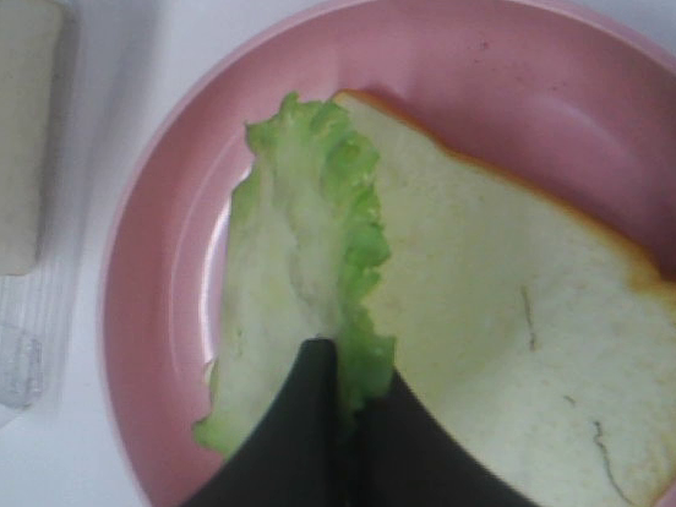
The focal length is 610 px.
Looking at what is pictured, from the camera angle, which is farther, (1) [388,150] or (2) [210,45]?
(2) [210,45]

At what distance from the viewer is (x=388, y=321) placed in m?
0.179

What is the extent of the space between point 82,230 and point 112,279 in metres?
0.049

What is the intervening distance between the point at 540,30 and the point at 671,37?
4.2 cm

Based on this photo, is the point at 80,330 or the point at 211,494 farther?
the point at 80,330

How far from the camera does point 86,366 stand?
251 millimetres

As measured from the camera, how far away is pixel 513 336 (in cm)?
17.0

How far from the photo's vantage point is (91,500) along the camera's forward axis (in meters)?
0.260

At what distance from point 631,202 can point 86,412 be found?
217mm

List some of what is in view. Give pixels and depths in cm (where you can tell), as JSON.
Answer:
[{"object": "white bread slice", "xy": [512, 342], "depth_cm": 17.1}, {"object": "pink plate", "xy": [162, 320], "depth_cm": 22.1}, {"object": "ruffled green lettuce leaf", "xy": [288, 271]}]

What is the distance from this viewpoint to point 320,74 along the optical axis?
0.636ft

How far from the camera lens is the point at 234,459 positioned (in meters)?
0.079

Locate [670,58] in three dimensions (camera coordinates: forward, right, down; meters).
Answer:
(0.152, 0.082, -0.048)

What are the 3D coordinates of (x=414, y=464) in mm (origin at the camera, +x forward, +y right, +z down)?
(76, 9, 25)

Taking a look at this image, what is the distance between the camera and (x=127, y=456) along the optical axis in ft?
0.686

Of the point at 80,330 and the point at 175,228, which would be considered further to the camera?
the point at 80,330

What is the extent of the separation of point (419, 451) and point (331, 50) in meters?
0.141

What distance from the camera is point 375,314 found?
7.11 inches
